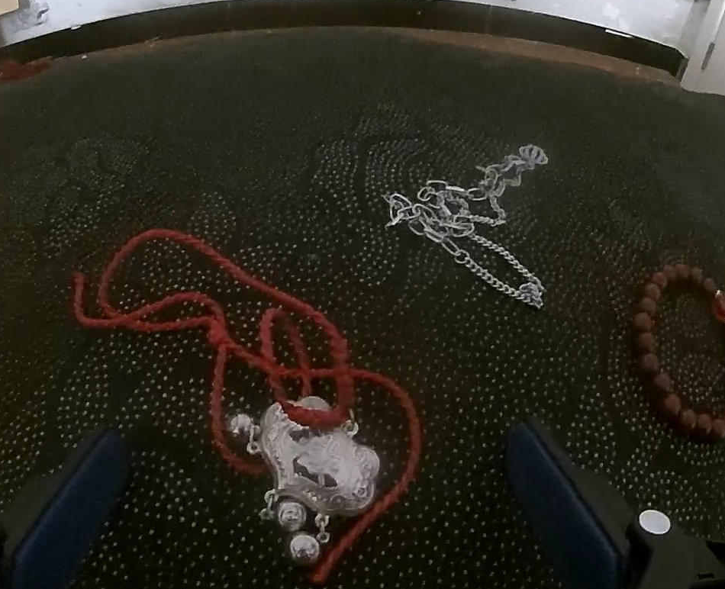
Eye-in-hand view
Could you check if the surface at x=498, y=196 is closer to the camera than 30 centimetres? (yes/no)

Yes.

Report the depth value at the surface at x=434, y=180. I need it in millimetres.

Approximately 176 millimetres.

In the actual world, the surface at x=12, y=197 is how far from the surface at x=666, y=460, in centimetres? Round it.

About 27 centimetres apart.

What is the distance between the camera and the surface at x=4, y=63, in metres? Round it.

I'd say 1.03 metres.

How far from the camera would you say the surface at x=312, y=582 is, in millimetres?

94 millimetres.

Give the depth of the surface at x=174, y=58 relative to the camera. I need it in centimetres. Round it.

23 centimetres from the camera.

